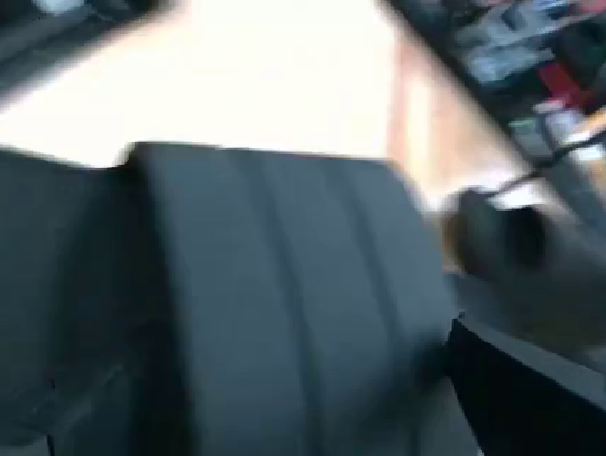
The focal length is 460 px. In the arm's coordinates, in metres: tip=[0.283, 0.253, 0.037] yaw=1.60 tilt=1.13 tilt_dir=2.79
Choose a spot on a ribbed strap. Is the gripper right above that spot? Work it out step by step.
Ribbed strap: at (275, 314)
Going straight down, the gripper lands at: (306, 334)
Offset right in the image ~ -0.020 m
Offset up in the image ~ -0.007 m (measured parallel to the ground, though from here the point appears above the landing spot)
Image right, in the arm's axes = (cos(yaw), sin(yaw)) = (cos(1.60), sin(1.60)) = (-0.029, 1.000)
Image up, in the arm's axes = (-sin(yaw), cos(yaw)) = (-1.000, -0.029)
Move = offset right * image right + offset up * image up = -0.020 * (-0.029, 1.000) + (-0.007) * (-1.000, -0.029) = (0.008, -0.020) m
New position = tip + move = (0.283, 0.253) + (0.008, -0.020) = (0.291, 0.233) m
Distance to move = sqrt(0.008**2 + (-0.020)**2) = 0.022 m
Lined up (within 0.02 m)? 0.022 >= 0.02, so no
